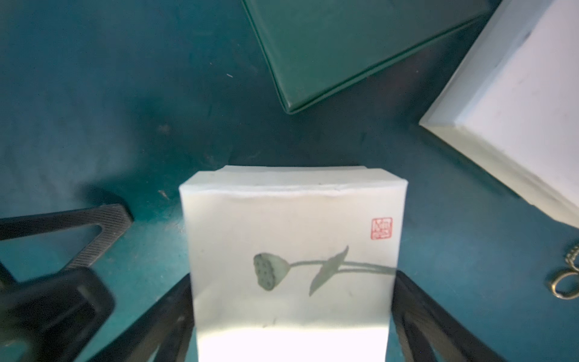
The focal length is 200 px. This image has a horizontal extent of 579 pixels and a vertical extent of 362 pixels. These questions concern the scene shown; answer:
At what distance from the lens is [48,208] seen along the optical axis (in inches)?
5.43

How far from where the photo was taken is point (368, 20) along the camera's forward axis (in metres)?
0.079

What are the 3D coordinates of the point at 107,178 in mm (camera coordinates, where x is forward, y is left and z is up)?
(132, 118, -2)

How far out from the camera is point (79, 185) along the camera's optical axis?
13.4 centimetres

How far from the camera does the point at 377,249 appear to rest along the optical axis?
0.082 metres

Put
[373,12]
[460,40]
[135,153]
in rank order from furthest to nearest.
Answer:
[135,153], [460,40], [373,12]

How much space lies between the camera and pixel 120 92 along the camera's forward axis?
4.77 inches

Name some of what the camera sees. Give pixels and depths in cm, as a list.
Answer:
- dark green box [344, 46]: 8.1 cm
- white box [291, 257]: 8.0 cm

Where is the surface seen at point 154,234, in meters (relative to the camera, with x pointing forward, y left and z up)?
(0.138, 0.092, -0.038)

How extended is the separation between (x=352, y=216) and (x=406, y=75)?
0.085m

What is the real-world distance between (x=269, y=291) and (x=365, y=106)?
102mm

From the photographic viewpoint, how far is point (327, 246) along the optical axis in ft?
0.263

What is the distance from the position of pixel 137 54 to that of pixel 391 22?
13.4 cm

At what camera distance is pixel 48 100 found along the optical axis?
12.4 cm

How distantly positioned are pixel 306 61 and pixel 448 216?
0.123 meters

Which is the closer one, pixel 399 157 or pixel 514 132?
pixel 514 132

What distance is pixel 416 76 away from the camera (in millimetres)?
112

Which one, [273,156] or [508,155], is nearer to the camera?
[508,155]
